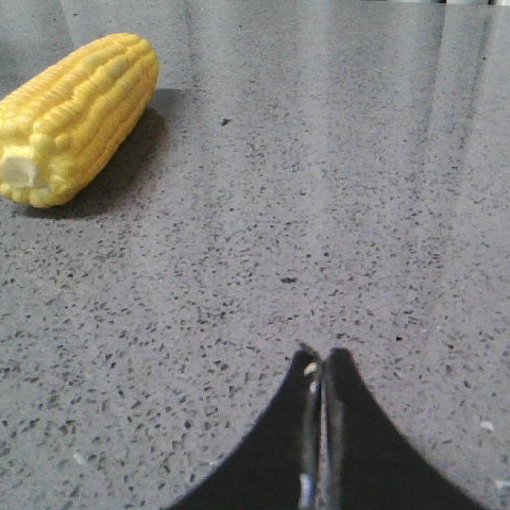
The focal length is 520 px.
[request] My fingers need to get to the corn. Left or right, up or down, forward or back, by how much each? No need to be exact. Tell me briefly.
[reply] I'd say 0.11 m left, 0.04 m up and 0.12 m forward.
